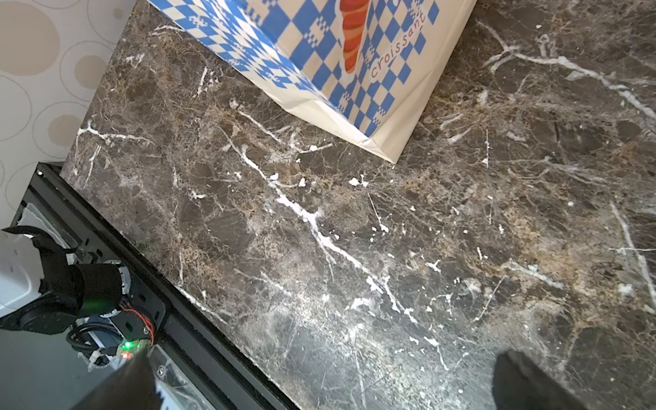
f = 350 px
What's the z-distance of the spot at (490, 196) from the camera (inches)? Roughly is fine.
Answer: Approximately 13 in.
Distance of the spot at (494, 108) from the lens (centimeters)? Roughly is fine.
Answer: Approximately 32 cm.
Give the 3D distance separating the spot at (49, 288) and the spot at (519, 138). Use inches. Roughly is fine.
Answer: Approximately 19 in.
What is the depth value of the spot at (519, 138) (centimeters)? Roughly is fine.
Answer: Approximately 31 cm.
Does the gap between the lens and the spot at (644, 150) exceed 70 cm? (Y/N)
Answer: N.
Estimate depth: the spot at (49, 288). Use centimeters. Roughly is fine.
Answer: Approximately 38 cm.
